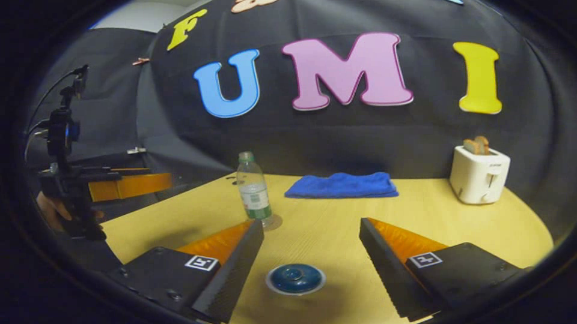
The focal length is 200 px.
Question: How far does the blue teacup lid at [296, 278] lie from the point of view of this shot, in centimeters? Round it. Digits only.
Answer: 25

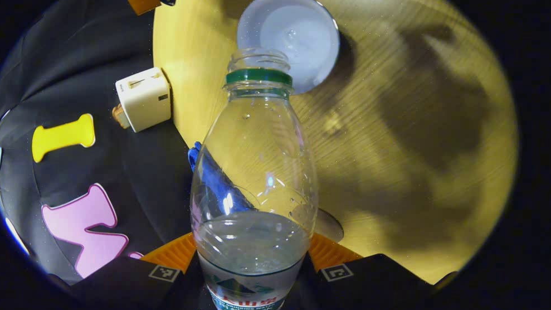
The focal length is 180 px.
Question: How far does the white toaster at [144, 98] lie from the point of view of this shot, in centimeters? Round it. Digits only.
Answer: 37

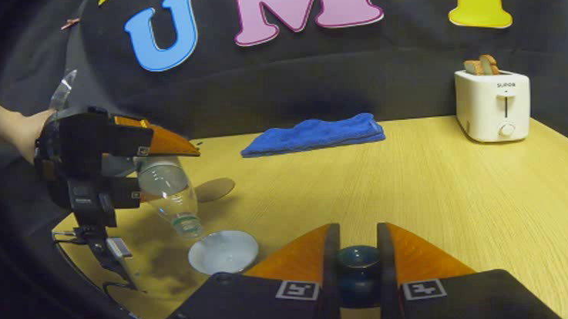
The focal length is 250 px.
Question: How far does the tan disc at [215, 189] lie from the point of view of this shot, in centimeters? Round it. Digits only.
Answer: 50

